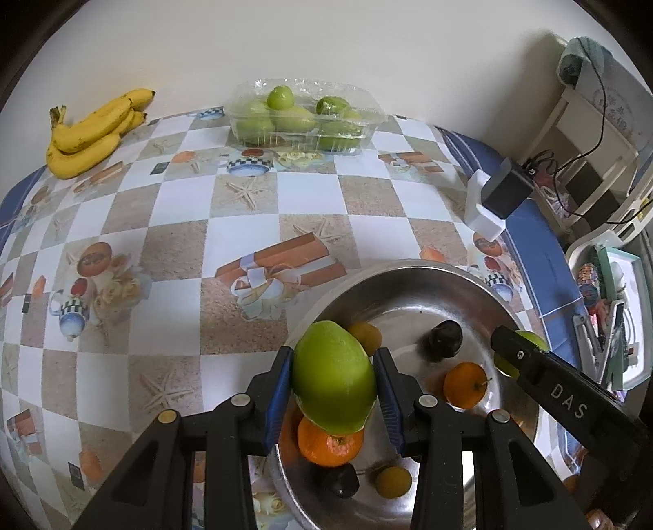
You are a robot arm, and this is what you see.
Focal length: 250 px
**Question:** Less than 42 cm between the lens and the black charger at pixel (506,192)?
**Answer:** yes

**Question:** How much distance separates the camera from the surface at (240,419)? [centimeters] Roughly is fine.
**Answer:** 7

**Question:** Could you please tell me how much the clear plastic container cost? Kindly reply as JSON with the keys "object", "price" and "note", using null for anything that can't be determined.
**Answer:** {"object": "clear plastic container", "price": null, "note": "The price can't be told from the photo."}

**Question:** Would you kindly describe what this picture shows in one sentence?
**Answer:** A robot gripper with black jaws reaches over a round metal dish of assorted fruit on a table with a checked cloth, with bananas and a clear plastic container of green fruit further back.

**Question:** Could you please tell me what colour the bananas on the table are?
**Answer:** The bananas are yellow.

